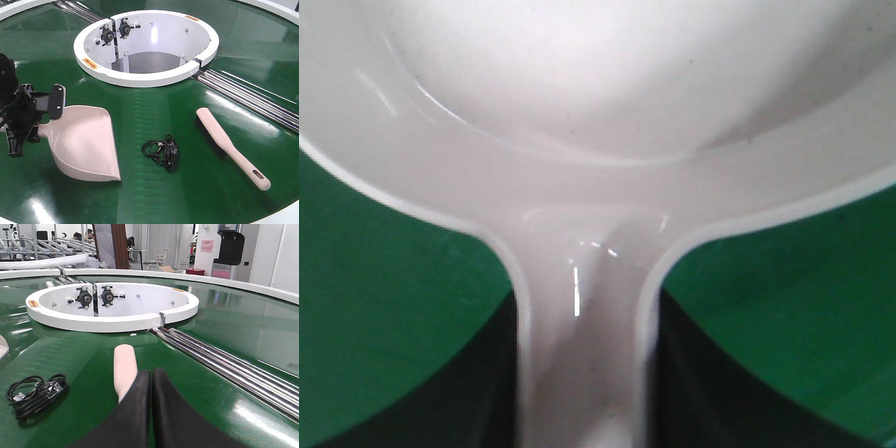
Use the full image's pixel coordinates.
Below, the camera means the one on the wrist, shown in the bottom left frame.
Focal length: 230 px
Q1. Along the direction of approach, how far does the broom at pixel (125, 368) lie ahead of the tips?
A. 5cm
B. 11cm
C. 21cm
A1. C

Q2. Does the broom at pixel (125, 368) sit on the left-hand side of the gripper in this picture?
A. Yes
B. No
A2. A

